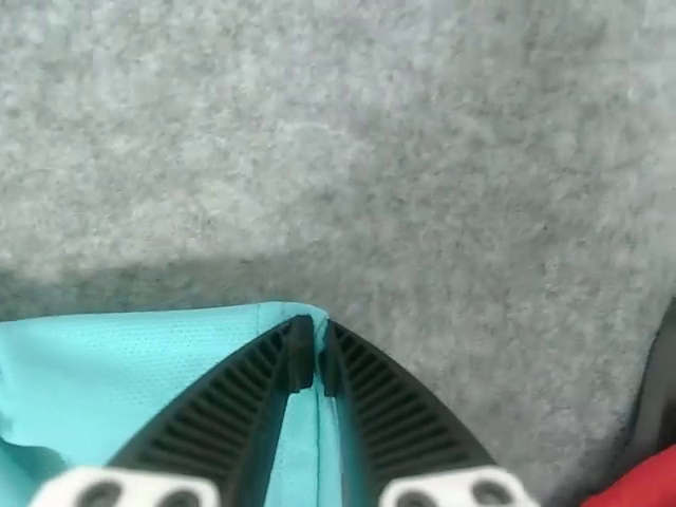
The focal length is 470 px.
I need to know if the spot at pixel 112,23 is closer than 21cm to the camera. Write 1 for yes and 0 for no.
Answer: 1
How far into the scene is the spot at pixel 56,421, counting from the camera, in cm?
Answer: 13.3cm
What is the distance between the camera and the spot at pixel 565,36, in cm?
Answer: 14.9cm
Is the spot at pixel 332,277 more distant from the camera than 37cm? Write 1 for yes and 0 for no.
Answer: 0
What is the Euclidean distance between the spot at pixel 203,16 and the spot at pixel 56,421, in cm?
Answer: 12.5cm
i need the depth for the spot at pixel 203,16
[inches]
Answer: 5.6in
